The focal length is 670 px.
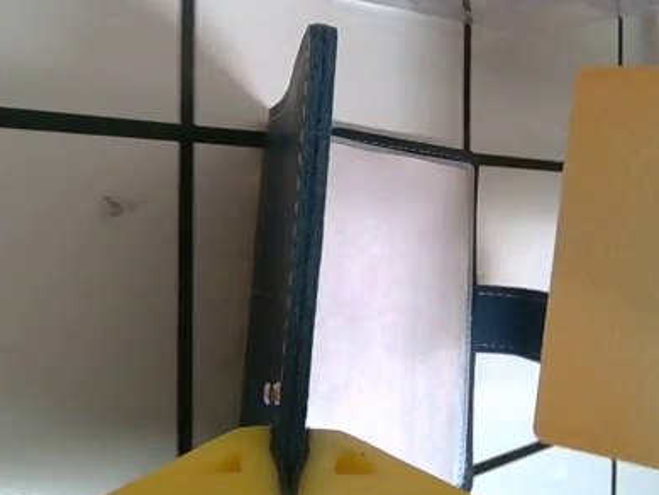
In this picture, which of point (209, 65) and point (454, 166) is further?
point (454, 166)

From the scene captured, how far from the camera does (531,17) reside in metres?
0.214

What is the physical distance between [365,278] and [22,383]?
0.087 metres

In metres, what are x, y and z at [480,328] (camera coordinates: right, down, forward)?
(0.045, 0.024, 0.208)

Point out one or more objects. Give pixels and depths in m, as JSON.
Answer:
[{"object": "gold-tan credit card", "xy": [656, 270], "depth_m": 0.146}]

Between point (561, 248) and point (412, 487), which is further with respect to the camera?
point (561, 248)

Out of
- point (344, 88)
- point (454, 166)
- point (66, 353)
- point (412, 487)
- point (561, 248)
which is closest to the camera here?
point (412, 487)

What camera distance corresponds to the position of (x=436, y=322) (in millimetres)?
195

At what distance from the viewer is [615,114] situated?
0.148m

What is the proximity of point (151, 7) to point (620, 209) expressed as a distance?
10.9 centimetres

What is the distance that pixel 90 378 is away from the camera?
0.440ft

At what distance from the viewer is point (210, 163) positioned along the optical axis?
0.151m

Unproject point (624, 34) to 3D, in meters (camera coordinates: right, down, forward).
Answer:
(0.120, -0.087, 0.278)

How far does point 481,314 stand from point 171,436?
10.3 cm

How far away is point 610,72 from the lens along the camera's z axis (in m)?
0.148

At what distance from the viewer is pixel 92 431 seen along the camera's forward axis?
135mm

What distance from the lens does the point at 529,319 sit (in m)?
0.203

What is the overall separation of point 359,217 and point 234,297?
0.041 meters
